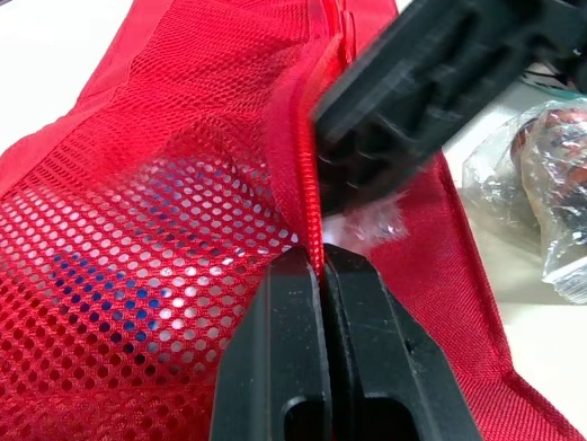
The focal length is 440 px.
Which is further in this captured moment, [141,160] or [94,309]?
[141,160]

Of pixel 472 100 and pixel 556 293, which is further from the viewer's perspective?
pixel 556 293

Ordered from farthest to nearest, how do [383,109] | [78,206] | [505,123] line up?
[505,123] > [78,206] > [383,109]

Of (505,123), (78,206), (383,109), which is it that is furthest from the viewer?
(505,123)

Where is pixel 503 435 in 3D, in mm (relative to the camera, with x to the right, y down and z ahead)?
(45, 47, 98)

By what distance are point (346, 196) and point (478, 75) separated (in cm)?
4.1

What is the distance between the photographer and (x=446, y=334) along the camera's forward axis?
12.4 centimetres

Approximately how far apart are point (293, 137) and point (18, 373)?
86mm

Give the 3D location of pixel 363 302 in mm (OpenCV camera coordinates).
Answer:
(11, 13, 69)

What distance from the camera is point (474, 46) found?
0.094 meters

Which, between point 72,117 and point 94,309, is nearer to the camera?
point 94,309

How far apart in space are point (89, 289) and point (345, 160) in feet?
0.240

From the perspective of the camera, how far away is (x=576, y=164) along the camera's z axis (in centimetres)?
16.7

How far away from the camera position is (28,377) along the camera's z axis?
102 millimetres

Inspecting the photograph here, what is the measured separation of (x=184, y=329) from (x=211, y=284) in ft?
0.043

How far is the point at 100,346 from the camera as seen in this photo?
0.103 m

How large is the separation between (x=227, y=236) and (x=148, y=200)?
3.0 centimetres

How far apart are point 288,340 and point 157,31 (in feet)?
0.707

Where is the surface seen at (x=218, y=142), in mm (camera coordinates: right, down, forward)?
(-25, -26, 147)

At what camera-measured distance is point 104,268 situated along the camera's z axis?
0.117m

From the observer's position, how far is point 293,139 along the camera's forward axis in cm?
10.1

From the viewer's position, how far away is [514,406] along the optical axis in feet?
0.359

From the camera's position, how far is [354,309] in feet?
0.221
